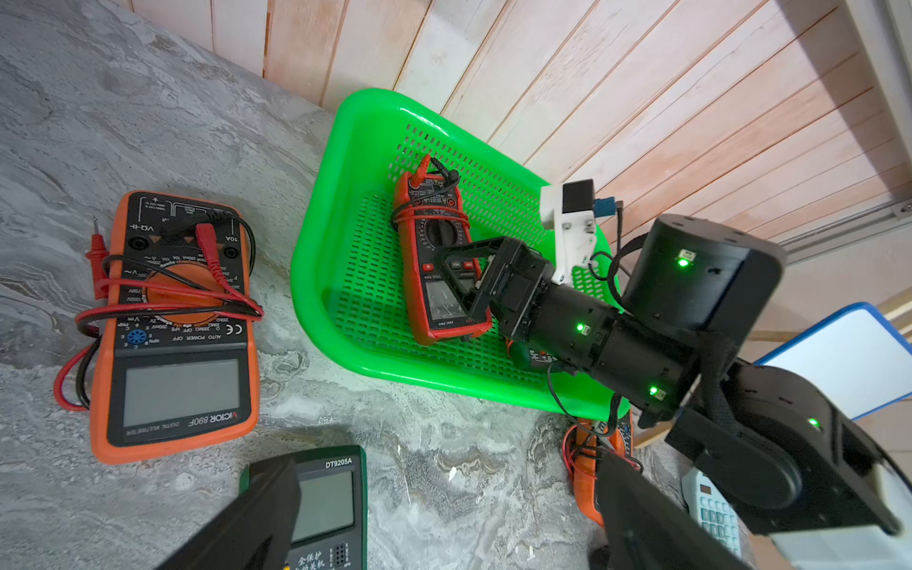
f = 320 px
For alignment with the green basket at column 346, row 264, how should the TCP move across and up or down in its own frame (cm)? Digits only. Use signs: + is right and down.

[-10, 4]

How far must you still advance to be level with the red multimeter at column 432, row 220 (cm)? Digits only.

26

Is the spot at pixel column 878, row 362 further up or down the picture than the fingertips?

up

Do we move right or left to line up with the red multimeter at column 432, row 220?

left

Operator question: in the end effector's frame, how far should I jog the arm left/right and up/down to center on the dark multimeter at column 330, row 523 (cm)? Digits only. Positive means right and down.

[-8, 16]

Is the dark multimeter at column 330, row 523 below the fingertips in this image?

yes

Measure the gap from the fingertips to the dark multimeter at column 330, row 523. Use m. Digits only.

0.19

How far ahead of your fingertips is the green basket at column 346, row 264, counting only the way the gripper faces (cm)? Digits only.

24

